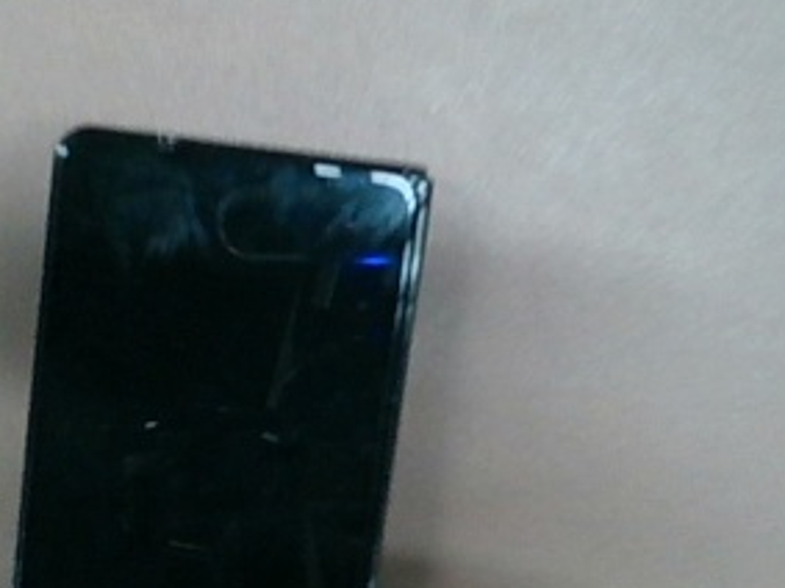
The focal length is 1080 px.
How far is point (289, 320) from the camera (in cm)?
17.7
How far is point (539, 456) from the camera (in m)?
0.215
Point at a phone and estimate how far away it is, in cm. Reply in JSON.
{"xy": [228, 292], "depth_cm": 17.8}
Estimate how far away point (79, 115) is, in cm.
21.1
